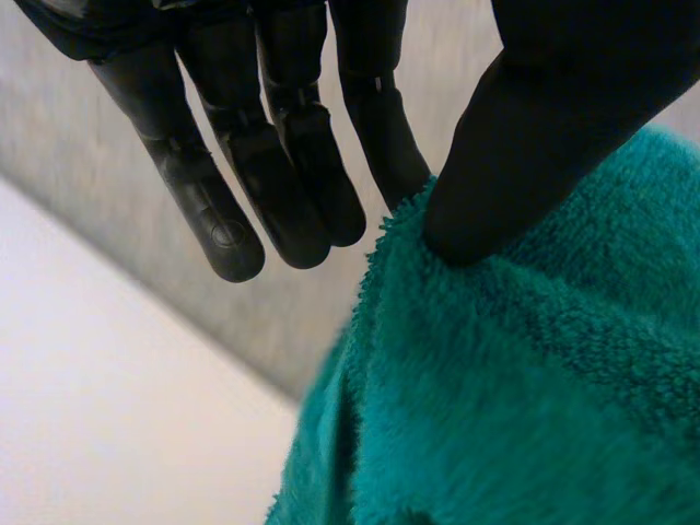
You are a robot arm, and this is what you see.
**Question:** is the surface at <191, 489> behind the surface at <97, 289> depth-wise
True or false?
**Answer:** false

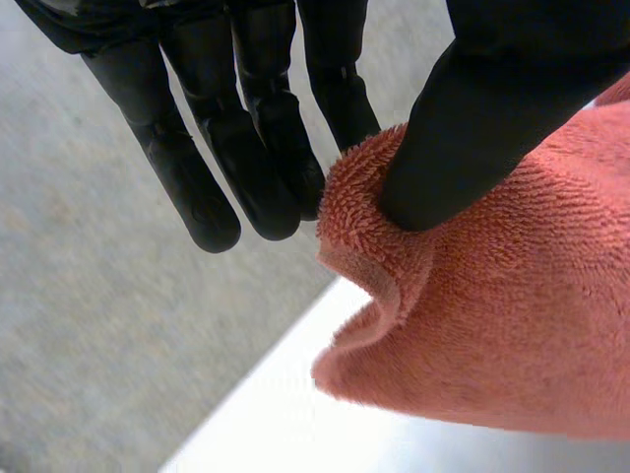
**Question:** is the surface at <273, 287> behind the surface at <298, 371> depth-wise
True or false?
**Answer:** true

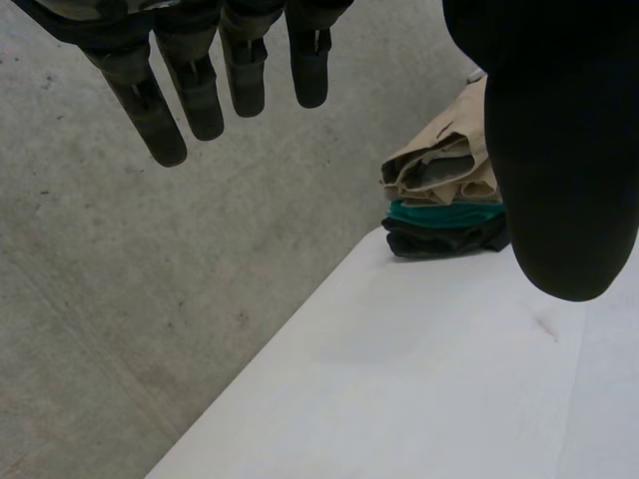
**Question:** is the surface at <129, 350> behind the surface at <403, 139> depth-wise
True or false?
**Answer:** false

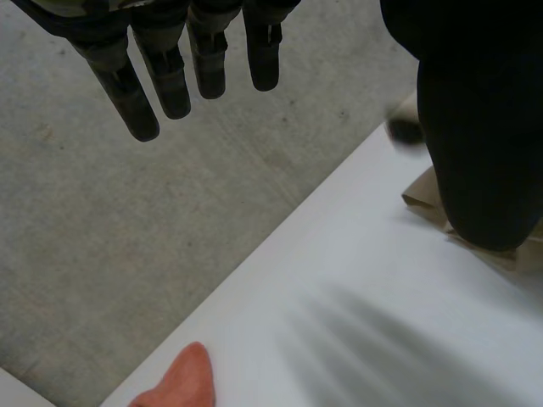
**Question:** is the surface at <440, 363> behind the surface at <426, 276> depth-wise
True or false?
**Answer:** false

